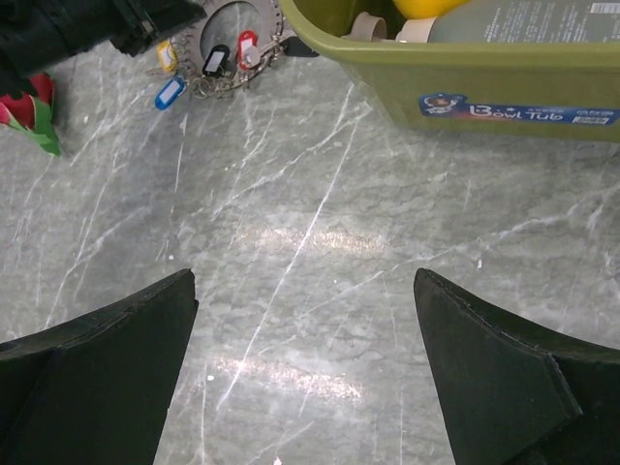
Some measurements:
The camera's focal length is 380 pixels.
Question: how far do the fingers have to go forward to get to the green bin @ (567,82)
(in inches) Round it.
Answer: 4 in.

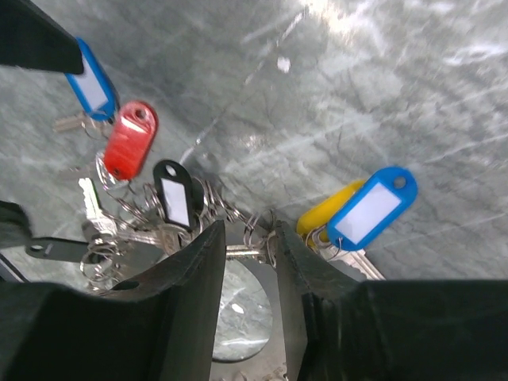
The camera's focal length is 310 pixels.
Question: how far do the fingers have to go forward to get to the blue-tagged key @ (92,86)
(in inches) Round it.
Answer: 3 in.

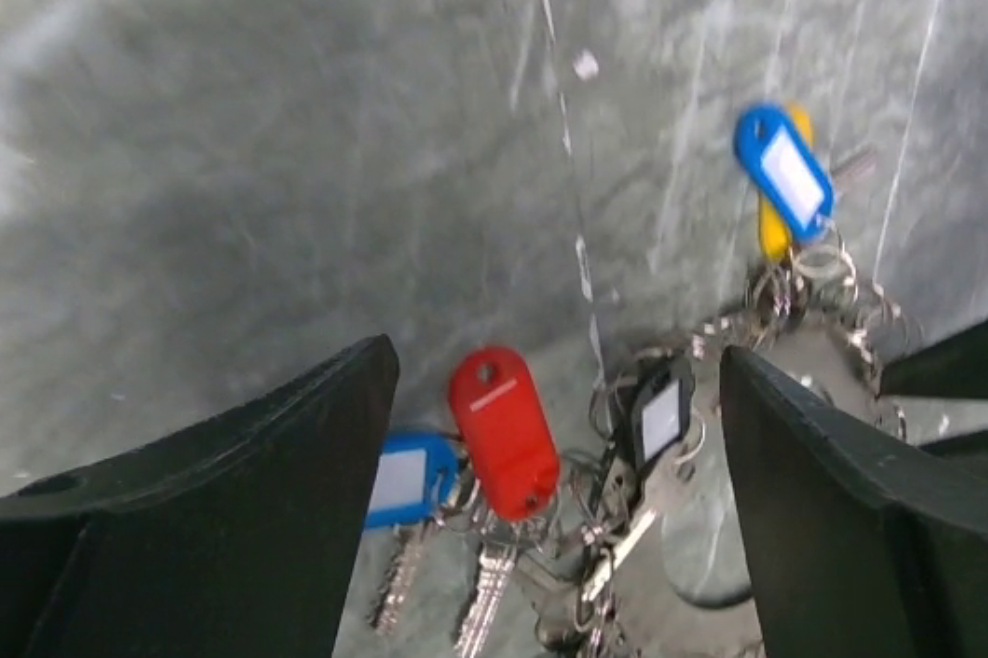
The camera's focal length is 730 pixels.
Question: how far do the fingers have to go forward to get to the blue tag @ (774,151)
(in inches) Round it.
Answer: 3 in.

